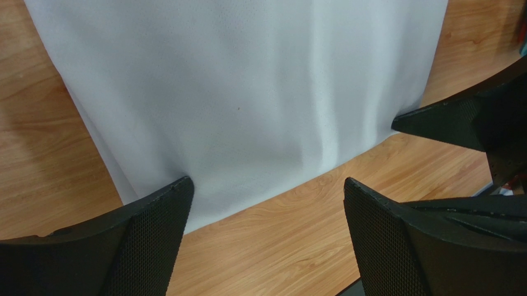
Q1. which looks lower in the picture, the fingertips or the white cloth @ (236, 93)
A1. The fingertips

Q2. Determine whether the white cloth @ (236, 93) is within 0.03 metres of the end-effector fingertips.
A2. No

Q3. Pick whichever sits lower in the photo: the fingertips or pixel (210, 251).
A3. Pixel (210, 251)

